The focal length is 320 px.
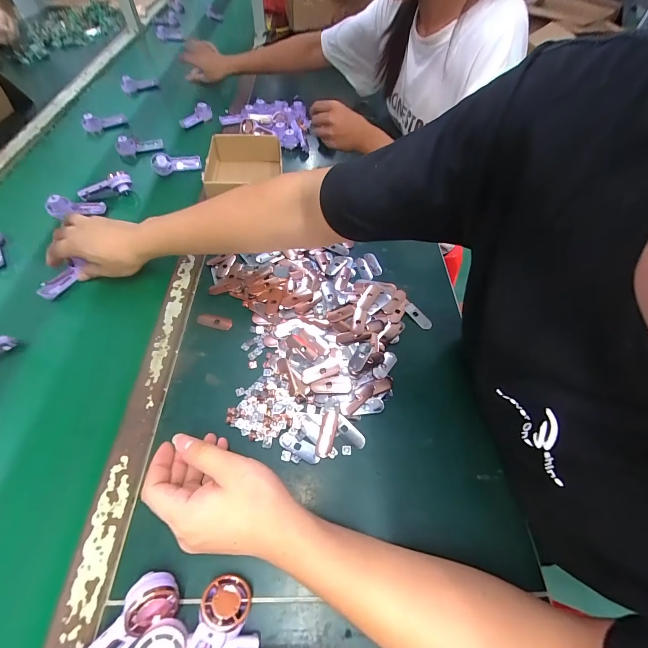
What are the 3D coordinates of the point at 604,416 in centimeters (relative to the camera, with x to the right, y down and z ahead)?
(16.9, 5.5, 19.3)

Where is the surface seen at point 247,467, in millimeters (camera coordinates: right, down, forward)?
(-69, 128, 288)

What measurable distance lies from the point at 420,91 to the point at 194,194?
1.680ft

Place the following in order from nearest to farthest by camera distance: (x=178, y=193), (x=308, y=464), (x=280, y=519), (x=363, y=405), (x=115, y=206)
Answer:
(x=280, y=519) → (x=308, y=464) → (x=363, y=405) → (x=115, y=206) → (x=178, y=193)

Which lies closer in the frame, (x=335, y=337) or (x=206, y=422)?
(x=206, y=422)

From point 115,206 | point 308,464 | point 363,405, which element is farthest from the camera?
point 115,206

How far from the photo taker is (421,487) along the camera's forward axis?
0.353 meters

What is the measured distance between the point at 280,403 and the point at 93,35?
1272mm

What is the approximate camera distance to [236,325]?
1.490ft

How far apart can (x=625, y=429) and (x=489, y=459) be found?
0.206 meters

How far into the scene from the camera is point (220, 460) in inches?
11.35

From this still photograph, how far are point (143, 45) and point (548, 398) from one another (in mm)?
1367

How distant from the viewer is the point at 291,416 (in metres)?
0.383

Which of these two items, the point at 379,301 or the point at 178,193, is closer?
the point at 379,301

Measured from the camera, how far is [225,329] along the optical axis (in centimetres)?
45.1

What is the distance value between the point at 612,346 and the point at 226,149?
2.229ft

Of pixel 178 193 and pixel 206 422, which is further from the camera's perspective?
pixel 178 193

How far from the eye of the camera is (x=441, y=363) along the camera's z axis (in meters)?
0.425

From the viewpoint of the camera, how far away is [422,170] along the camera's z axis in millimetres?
277

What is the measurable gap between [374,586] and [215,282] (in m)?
0.413

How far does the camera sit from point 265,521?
261mm

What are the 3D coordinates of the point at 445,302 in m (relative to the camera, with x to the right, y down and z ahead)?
(0.185, -0.033, 0.487)

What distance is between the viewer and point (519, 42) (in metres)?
0.510
